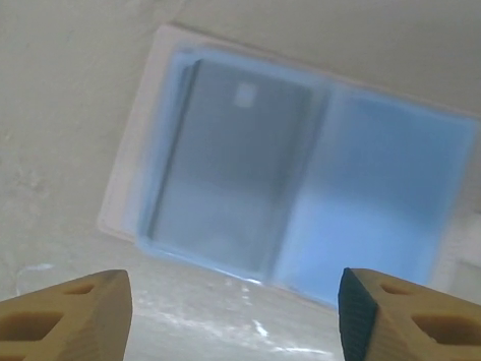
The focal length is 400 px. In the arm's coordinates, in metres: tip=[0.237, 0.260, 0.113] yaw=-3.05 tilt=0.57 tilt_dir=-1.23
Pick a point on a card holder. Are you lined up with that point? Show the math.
Card holder: at (298, 198)
Spot straight below the gripper: (270, 234)
Offset right in the image ≈ 0.013 m
Offset up in the image ≈ 0.016 m
Image right, in the arm's axes = (cos(yaw), sin(yaw)) = (cos(-3.05), sin(-3.05)) = (-0.996, -0.091)
Image up, in the arm's axes = (-sin(yaw), cos(yaw)) = (0.091, -0.996)
Move = offset right × image right + offset up × image up = 0.013 × (-0.996, -0.091) + 0.016 × (0.091, -0.996) = (-0.011, -0.017) m
Goal = tip + move = (0.237, 0.260) + (-0.011, -0.017) = (0.226, 0.243) m
Distance to move = √((-0.011)² + (-0.017)²) = 0.02025 m
Lined up (within 0.02 m)? 0.02025 ≥ 0.02, so no
